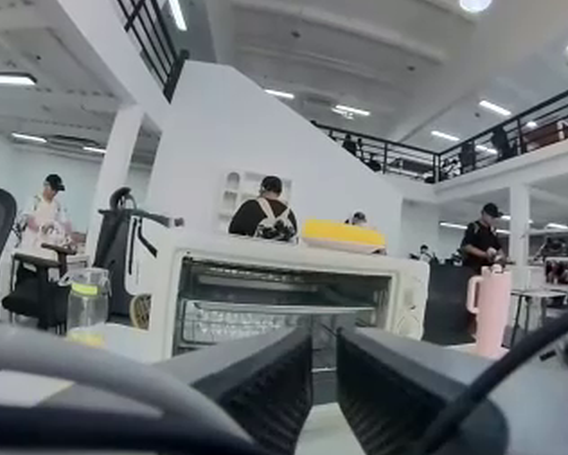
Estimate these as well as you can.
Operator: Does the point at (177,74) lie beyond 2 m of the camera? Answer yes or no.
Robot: Yes
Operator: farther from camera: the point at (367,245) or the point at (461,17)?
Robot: The point at (461,17)
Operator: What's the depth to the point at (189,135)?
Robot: 4.01 m
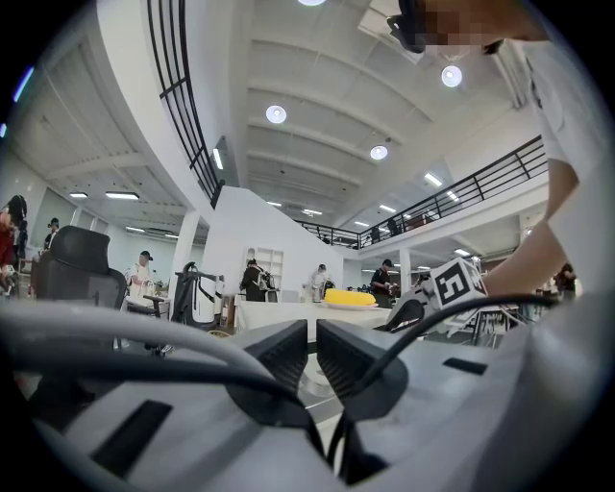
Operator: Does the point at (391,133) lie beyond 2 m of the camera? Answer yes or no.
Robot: Yes
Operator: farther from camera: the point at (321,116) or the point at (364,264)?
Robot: The point at (364,264)
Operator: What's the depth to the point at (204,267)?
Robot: 3.26 m
